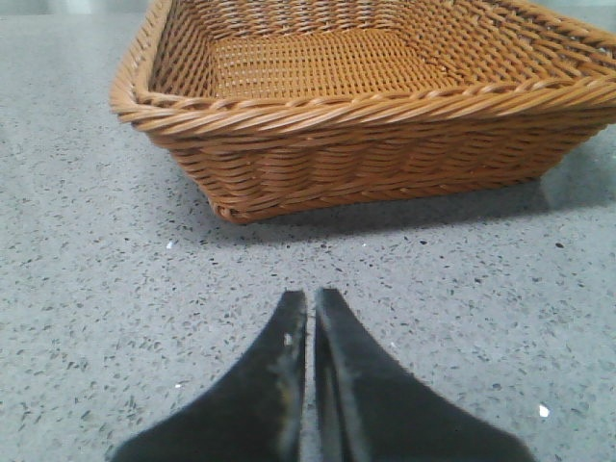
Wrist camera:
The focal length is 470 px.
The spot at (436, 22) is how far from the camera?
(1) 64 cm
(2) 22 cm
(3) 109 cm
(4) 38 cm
4
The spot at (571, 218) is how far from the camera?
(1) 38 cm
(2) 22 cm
2
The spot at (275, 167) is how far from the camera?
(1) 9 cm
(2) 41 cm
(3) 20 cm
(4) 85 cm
3
